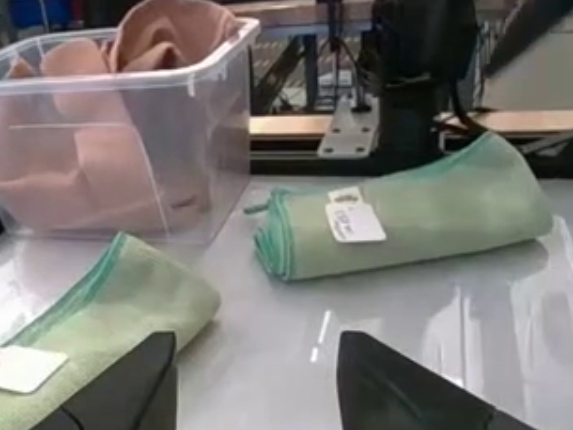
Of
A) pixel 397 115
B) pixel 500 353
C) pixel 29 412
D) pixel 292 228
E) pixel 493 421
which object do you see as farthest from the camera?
pixel 397 115

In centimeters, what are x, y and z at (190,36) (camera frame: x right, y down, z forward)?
(-8.6, -15.7, 54.4)

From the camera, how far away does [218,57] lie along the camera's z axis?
44.9 centimetres

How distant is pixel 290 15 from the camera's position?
63.64 inches

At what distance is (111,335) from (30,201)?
210 mm

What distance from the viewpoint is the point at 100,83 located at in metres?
0.443

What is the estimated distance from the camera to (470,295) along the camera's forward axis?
43.0 cm

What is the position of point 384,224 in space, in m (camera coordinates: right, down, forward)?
(0.070, 0.008, 0.461)

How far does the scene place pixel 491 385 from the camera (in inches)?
13.80

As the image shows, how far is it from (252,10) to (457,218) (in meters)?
1.295

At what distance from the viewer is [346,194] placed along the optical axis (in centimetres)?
48.9

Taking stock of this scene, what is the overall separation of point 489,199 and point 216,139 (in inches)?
8.36

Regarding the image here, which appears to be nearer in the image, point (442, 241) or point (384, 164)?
point (442, 241)

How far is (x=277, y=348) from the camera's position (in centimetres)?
39.0

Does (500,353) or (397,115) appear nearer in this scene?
(500,353)

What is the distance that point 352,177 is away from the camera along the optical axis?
0.618 metres

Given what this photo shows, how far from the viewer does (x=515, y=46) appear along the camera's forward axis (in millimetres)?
317

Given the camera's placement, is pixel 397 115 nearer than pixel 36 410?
No

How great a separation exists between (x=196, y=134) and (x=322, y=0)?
1.240m

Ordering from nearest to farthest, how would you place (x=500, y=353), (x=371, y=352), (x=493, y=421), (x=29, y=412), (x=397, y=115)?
(x=493, y=421) → (x=371, y=352) → (x=29, y=412) → (x=500, y=353) → (x=397, y=115)

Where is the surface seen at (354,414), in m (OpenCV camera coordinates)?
(0.010, 0.031, 0.096)

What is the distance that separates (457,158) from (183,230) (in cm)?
22.8

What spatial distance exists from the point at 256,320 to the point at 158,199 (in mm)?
134
